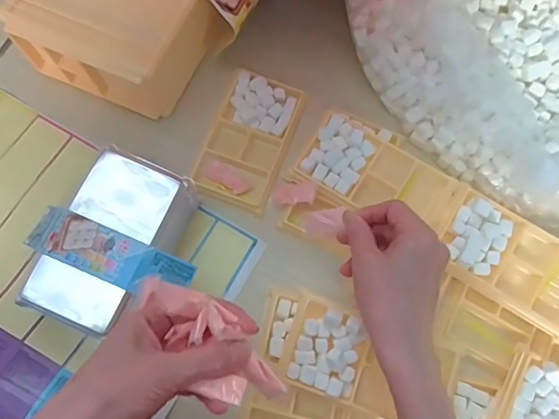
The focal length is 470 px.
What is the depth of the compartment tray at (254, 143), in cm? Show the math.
Opposite edges: (271, 78), (223, 200)
Real size ≈ 12.3 cm
Apparent size = √((271 - 223)² + (200 - 78)²) = 131 px
Depth = focal length · real size / apparent size = 470 · 12.3 / 131 = 44.1 cm
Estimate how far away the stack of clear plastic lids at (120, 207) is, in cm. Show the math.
Opposite edges: (156, 164), (68, 322)
Real size ≈ 14.7 cm
Apparent size = √((156 - 68)² + (322 - 164)²) = 181 px
Depth = focal length · real size / apparent size = 470 · 14.7 / 181 = 38.2 cm
